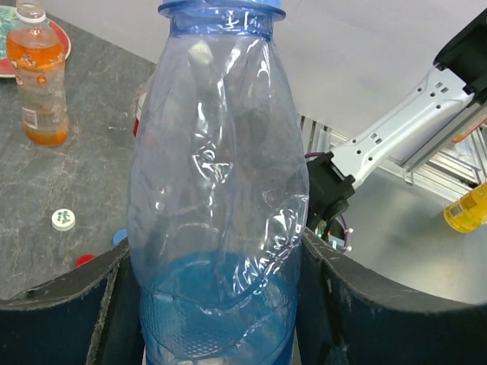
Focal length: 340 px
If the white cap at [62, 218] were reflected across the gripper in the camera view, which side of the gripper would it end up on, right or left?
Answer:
right
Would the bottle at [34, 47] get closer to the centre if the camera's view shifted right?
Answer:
no
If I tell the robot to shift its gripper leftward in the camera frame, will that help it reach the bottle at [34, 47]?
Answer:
yes
